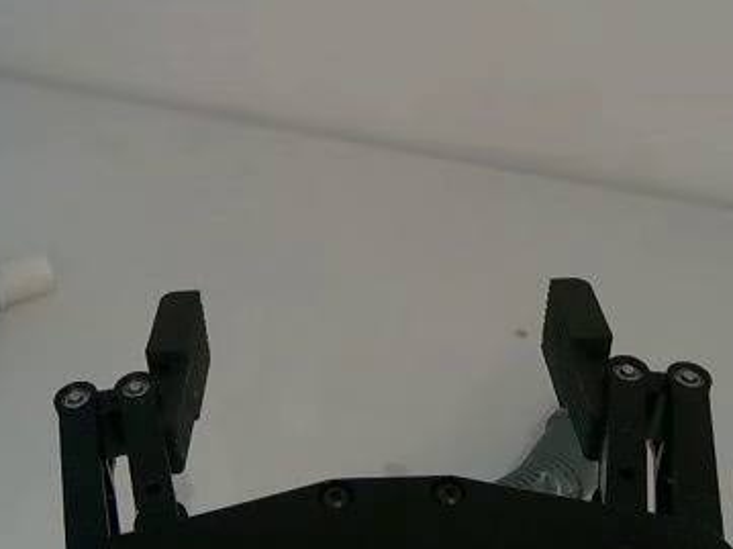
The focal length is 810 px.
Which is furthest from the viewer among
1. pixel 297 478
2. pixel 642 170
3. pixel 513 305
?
pixel 642 170

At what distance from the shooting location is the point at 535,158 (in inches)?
19.12

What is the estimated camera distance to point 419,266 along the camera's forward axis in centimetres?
40.6

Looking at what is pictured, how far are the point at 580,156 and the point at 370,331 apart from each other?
0.192m

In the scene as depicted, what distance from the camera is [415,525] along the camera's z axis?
115mm

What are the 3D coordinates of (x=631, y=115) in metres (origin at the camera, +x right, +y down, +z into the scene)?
(0.150, -0.091, 0.451)

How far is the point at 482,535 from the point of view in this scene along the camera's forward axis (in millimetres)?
113

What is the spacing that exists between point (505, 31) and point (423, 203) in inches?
4.25

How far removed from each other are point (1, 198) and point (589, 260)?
322 mm

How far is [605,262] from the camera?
0.416 meters

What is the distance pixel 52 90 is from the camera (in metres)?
0.556

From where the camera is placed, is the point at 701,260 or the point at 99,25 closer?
the point at 701,260

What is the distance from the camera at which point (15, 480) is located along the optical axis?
0.968 ft

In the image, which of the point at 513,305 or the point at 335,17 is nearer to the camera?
the point at 513,305

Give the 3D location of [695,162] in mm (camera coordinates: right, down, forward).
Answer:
(186, -64, 454)

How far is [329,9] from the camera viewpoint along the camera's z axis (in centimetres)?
47.5

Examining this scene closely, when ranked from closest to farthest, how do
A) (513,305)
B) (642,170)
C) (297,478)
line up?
(297,478), (513,305), (642,170)

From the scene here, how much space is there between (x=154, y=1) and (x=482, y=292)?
0.299m

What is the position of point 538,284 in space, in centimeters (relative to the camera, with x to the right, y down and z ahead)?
(8.4, 0.4, 39.9)

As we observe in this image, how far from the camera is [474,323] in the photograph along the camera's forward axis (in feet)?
1.231

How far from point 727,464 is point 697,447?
20.2 centimetres

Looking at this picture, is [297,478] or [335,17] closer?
[297,478]

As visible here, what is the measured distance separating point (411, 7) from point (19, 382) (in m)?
0.290
